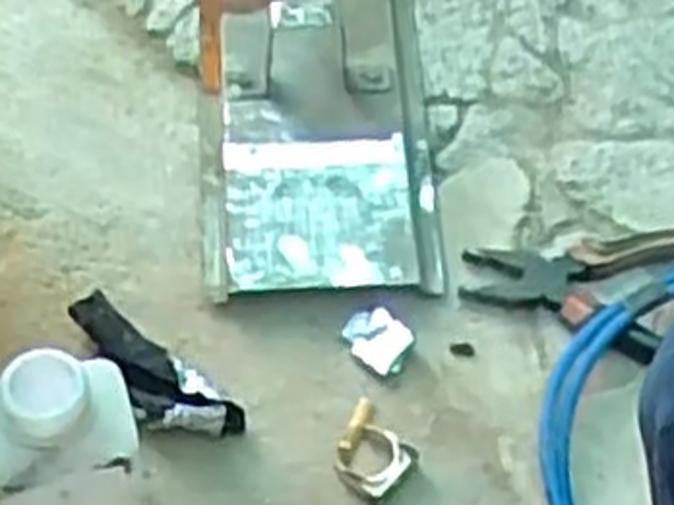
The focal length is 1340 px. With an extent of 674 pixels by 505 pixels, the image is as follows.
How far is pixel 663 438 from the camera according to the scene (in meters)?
0.37

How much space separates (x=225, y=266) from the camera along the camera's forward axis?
81.6 cm

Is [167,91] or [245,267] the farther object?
[167,91]

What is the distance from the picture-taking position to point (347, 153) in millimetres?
866

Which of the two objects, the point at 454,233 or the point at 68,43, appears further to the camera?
the point at 68,43

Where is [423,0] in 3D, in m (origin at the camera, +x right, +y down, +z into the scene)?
(0.059, -0.176, 0.966)

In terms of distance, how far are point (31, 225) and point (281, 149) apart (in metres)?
0.17

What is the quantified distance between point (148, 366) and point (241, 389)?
0.06m

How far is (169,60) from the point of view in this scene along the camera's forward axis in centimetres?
93.4

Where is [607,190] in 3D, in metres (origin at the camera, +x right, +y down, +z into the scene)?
(0.169, -0.038, 0.876)

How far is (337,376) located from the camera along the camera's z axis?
2.589 ft

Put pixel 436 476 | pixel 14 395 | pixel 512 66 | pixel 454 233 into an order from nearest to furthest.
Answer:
pixel 14 395 < pixel 436 476 < pixel 454 233 < pixel 512 66

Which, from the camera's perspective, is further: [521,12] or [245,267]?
[521,12]

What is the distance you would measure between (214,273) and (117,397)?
178 millimetres

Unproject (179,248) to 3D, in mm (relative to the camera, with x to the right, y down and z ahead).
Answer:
(-100, -3, 851)

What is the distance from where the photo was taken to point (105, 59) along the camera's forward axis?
3.031ft

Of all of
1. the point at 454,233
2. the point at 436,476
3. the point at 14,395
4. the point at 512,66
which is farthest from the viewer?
the point at 512,66

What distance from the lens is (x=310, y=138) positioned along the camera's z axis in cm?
87.9

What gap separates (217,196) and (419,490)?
0.23m

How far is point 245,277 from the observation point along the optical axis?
0.81 m

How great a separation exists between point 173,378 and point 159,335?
0.102 feet

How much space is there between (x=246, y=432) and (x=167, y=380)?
0.06 metres

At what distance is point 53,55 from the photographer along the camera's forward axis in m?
0.93
